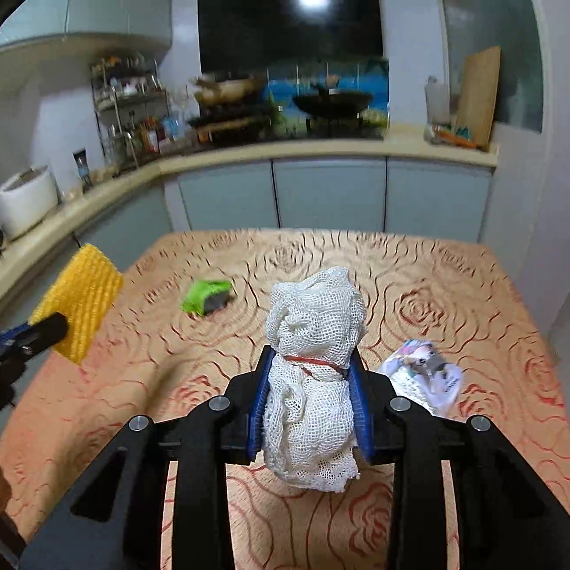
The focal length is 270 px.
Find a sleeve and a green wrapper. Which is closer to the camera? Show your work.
Sleeve: pixel (79, 302), depth ≈ 13.1 cm
Green wrapper: pixel (205, 296), depth ≈ 30.3 cm
Depths: 13.1 < 30.3
Closer: sleeve
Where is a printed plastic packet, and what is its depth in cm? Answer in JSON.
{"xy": [425, 373], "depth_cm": 19.3}
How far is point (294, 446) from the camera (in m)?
0.081
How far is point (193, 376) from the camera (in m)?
0.241
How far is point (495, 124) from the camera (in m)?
0.611
